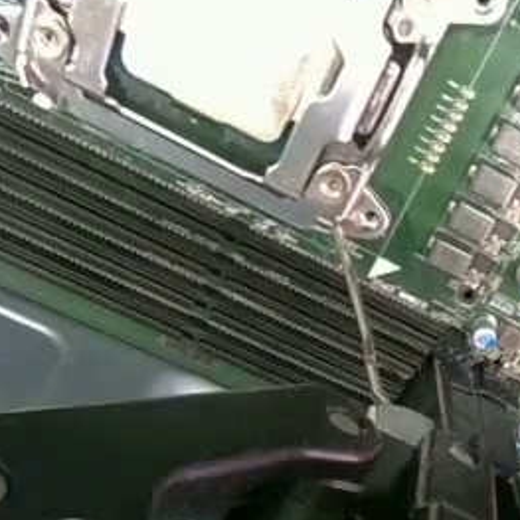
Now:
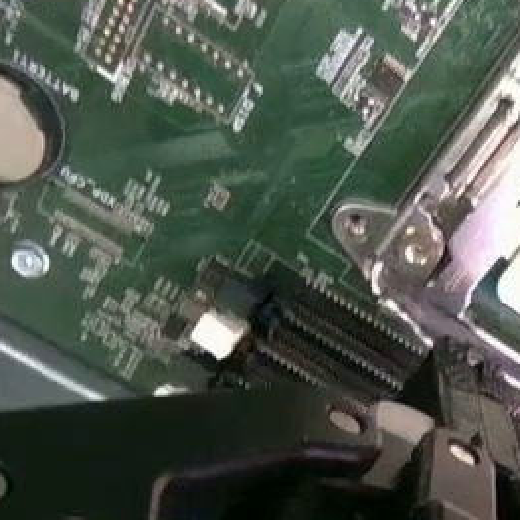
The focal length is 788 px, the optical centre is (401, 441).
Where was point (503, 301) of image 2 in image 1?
[135, 76]
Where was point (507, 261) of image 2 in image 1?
[123, 34]
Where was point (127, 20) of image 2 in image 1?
out of view
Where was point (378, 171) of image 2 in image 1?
out of view
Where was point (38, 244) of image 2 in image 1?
out of view
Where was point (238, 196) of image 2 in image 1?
out of view
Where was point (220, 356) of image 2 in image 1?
out of view
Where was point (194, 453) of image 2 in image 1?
on the gripper
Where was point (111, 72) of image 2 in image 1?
out of view
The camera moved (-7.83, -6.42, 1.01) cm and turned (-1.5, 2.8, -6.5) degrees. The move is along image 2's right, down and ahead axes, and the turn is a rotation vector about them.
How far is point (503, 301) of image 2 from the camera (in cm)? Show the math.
In image 1: (135, 76)
Lens distortion: small
Without the rotation = (135, 76) rotated by (1.5, -2.8, 6.5) degrees = (133, 13)
Disparity in x = 133 - 503 = -370 px
Pixels from centre = 133 - 401 = -268 px
Depth = (focal length * move right - pixels from centre * move ahead) / disparity = (788 * (-7.83) - (-268) * 1.01) / (-370) = (-6170.04 - (-270.68)) / (-370) = -5899.36 / (-370) = 15.9 cm
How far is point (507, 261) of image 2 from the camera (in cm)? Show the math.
In image 1: (123, 34)
Lens distortion: too large to triangulate
Estimated depth ≈ 15.5 cm
